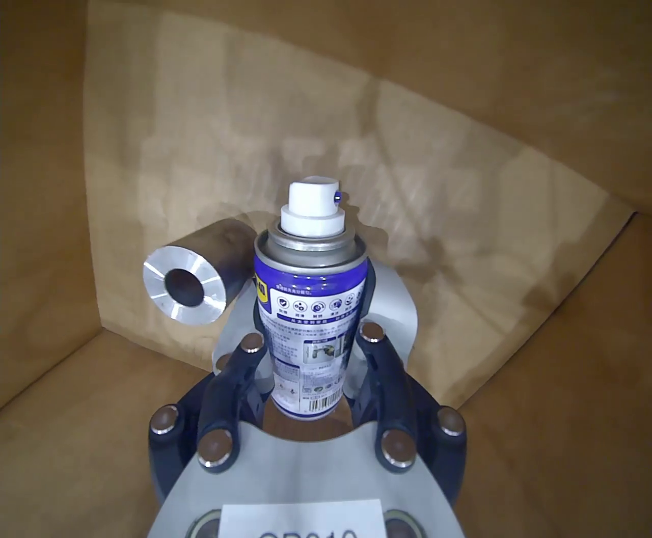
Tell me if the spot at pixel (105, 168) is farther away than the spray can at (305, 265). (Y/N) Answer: Y
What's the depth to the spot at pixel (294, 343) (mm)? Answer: Close to 130 mm.
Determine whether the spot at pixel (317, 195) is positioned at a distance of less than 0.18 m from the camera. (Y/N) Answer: Y
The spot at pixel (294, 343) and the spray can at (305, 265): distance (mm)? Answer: Roughly 45 mm.
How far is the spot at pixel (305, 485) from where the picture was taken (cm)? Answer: Approximately 5.9 cm.
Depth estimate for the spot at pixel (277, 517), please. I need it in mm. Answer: The depth is 54 mm.
